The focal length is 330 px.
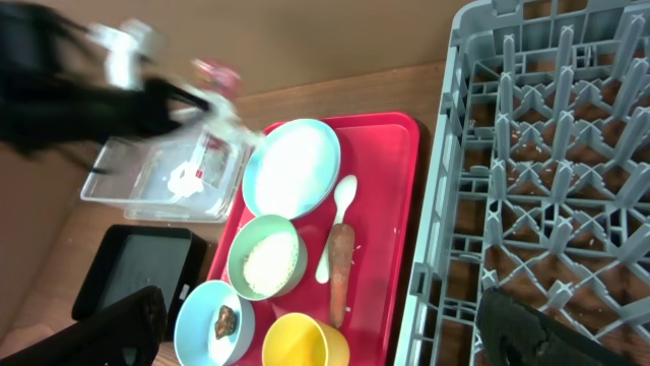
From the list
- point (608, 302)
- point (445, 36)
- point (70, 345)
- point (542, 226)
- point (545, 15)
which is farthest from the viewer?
point (445, 36)

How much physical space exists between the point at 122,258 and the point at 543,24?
2.645 feet

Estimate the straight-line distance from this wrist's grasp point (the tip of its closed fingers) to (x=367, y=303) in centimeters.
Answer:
33.0

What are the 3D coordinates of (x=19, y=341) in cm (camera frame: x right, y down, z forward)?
(-66.7, 35.0, 72.4)

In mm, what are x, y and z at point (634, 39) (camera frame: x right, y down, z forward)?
(330, -151, 346)

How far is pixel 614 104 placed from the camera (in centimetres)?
34.4

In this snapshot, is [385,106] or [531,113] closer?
[531,113]

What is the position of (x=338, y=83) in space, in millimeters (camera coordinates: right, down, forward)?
(31, -177, 590)

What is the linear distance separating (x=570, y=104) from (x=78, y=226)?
3.351 ft

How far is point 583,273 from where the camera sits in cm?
30.2

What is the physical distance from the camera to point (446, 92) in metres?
0.358

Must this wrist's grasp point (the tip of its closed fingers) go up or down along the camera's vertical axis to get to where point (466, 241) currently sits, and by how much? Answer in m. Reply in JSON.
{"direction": "down", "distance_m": 0.031}

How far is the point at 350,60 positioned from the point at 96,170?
1.837ft

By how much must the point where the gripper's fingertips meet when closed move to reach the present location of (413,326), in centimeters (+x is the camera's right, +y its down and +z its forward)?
(7.9, 8.8, 18.5)

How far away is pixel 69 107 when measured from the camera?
1.028 feet

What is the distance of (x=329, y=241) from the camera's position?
0.432 meters

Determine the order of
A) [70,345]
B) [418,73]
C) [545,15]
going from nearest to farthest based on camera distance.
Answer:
[70,345] → [545,15] → [418,73]

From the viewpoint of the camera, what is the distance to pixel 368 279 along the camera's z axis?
1.352ft

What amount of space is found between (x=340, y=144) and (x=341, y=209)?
0.373 ft

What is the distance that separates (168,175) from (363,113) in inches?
17.76

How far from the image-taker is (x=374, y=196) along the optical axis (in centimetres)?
45.8

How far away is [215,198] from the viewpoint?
570 millimetres

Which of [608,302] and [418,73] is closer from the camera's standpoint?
[608,302]

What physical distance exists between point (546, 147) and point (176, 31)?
590 millimetres

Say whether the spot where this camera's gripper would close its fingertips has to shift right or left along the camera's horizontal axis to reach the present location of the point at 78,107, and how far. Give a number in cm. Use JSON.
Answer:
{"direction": "left", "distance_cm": 23.6}

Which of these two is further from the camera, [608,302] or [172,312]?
[172,312]

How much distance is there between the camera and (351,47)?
52.0cm
